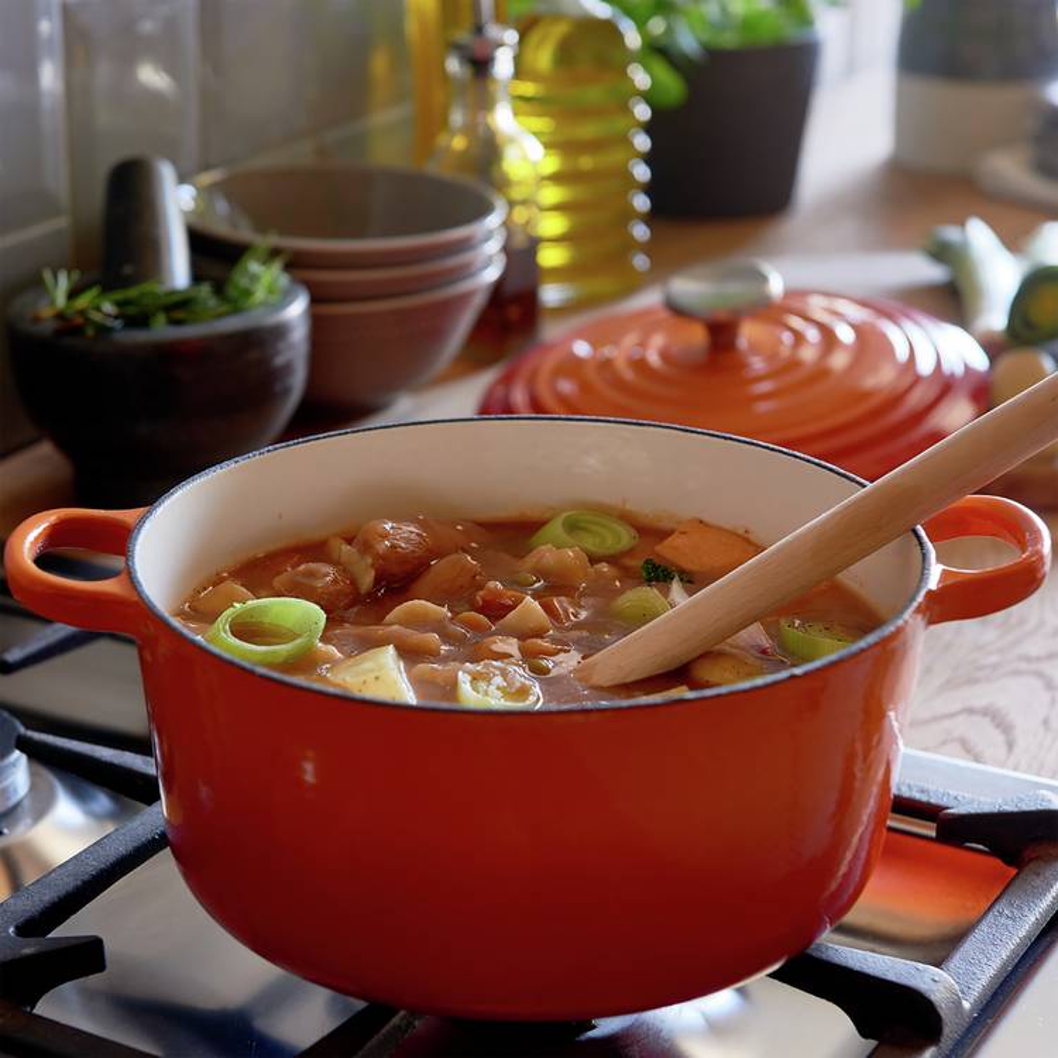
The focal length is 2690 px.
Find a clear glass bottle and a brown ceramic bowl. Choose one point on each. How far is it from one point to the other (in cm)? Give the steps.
Clear glass bottle: at (502, 169), depth ≈ 145.2 cm
Brown ceramic bowl: at (340, 213), depth ≈ 142.4 cm
Gap in the image plane ≈ 9.0 cm
Depth gap = 145.2 - 142.4 = 2.8 cm
Distance = √(gap in the image plane² + depth gap²) = √(9.0² + 2.8²) = 9.4 cm
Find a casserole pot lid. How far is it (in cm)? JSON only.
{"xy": [765, 375], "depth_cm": 130.6}
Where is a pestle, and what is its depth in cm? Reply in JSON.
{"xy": [144, 226], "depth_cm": 123.7}
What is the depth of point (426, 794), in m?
0.817
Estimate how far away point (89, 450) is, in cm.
120.7
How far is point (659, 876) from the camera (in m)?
0.831
